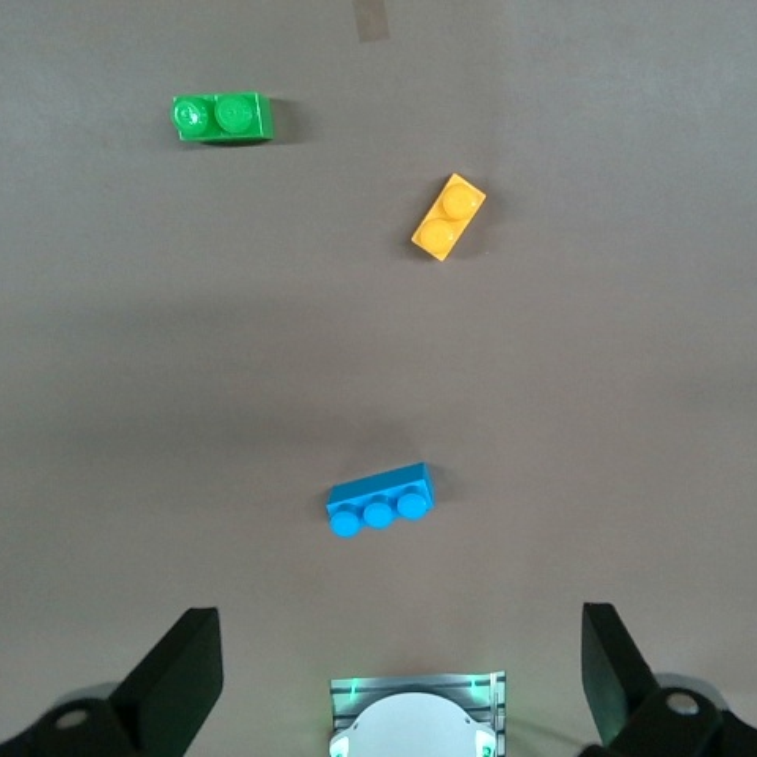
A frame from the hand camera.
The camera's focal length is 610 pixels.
Would pushing the green two-stud brick at (220, 117) to the left, as seen from the camera, move it toward the yellow block at (448, 220)?
a. no
b. yes
a.
Tearing strips off a print of this image starting at its top, which of the blue three-stud brick at (380, 502) or the green two-stud brick at (220, 117) is torn away first?
a. the green two-stud brick
b. the blue three-stud brick
a.
If you slide a card upward over the picture from the bottom, which of the yellow block at (448, 220) or the blue three-stud brick at (380, 502) disappears sooner?
a. the blue three-stud brick
b. the yellow block
a.
If the image were rotated 180 degrees, which side of the green two-stud brick at (220, 117) would the blue three-stud brick at (380, 502) be on, left or right?
a. left
b. right
a.
